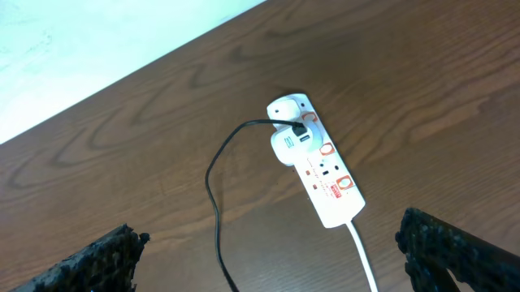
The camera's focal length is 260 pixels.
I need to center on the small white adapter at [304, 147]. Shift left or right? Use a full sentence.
In this image, the small white adapter at [304, 147] sits on the gripper's right.
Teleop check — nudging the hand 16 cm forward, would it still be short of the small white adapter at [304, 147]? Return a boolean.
True
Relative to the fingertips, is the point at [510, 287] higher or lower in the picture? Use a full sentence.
The point at [510, 287] is lower in the picture.
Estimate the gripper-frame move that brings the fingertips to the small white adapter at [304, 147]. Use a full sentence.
The fingertips will meet the small white adapter at [304, 147] after a gripper-frame move of 6.2 cm right, 8.2 cm down and 25.7 cm forward.
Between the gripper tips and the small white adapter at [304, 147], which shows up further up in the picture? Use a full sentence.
In the picture, the small white adapter at [304, 147] appears further up.
